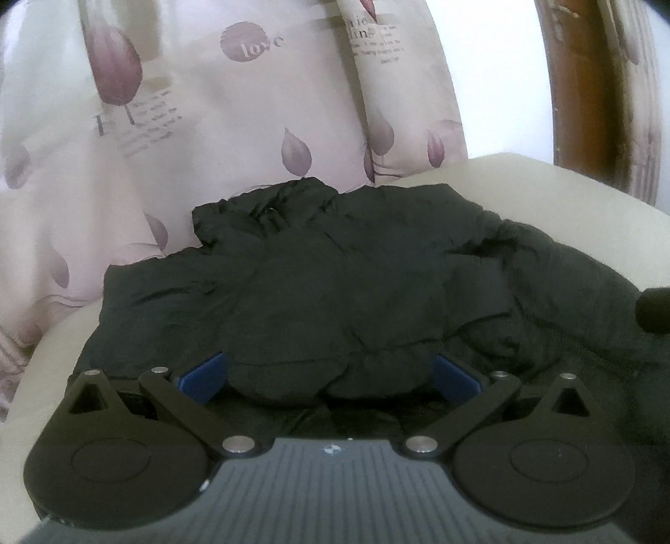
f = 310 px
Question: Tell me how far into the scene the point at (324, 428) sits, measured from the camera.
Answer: Maybe 7.7 inches.

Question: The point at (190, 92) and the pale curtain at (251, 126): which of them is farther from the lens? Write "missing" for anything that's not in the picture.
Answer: It would be the pale curtain at (251, 126).

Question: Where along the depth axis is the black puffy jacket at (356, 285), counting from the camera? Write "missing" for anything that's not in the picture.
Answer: Looks like 11.1 inches.

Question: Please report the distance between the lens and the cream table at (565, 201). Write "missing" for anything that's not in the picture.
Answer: About 15.7 inches from the camera.

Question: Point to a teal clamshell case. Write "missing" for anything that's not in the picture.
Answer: missing

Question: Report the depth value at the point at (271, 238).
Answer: It's 17.1 inches away.

